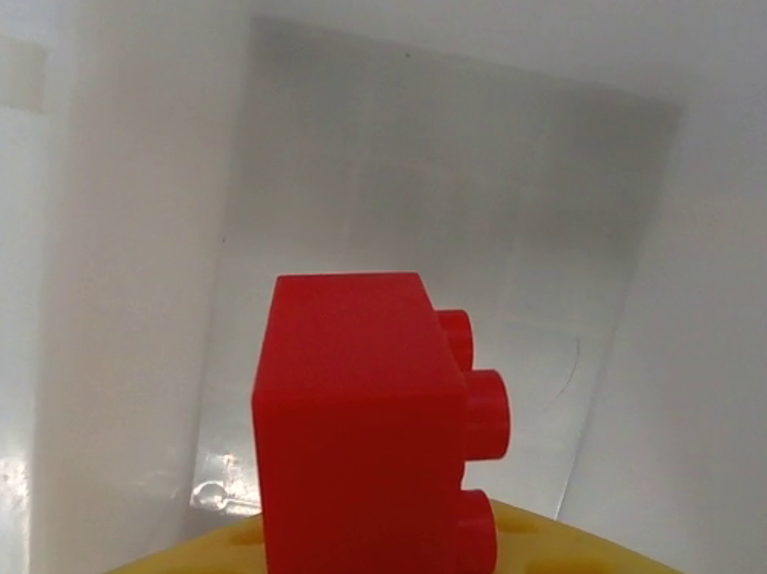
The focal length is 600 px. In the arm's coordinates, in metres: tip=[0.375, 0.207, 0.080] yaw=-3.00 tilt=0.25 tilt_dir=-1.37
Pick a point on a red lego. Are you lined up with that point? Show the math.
Red lego: pixel (364, 461)
Going straight down, the gripper lands at: (380, 533)
Offset right in the picture ≈ 0.000 m
Offset up in the picture ≈ 0.026 m
Picture right, in the arm's axes = (cos(yaw), sin(yaw)) = (cos(-3.00), sin(-3.00)) = (-0.990, -0.141)
Picture up, in the arm's axes = (-sin(yaw), cos(yaw)) = (0.141, -0.990)
Move = offset right * picture right + offset up * picture up = 0.000 * (-0.990, -0.141) + 0.026 * (0.141, -0.990) = (0.004, -0.026) m
New position = tip + move = (0.375, 0.207) + (0.004, -0.026) = (0.379, 0.181) m
Length of the move = sqrt(0.004^2 + (-0.026)^2) = 0.026 m
Lined up (within 0.02 m)? 0.026 >= 0.02, so no
